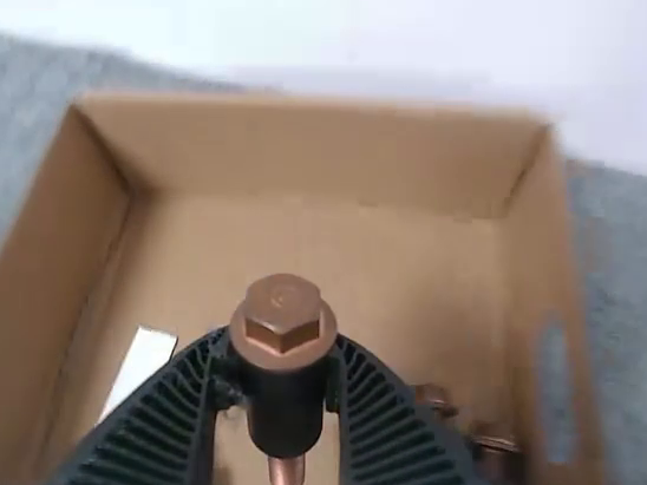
What is the range offset of the spot at pixel (130,118) behind the sleeved bolt near (281,322)?
=> 120 mm.
am i right that the spot at pixel (69,247) is further from camera than the spot at pixel (644,259)
=> No.
what depth is the spot at pixel (40,230) at
=> 200 mm.
camera to the spot at pixel (228,59) distance pls
=> 295 mm.
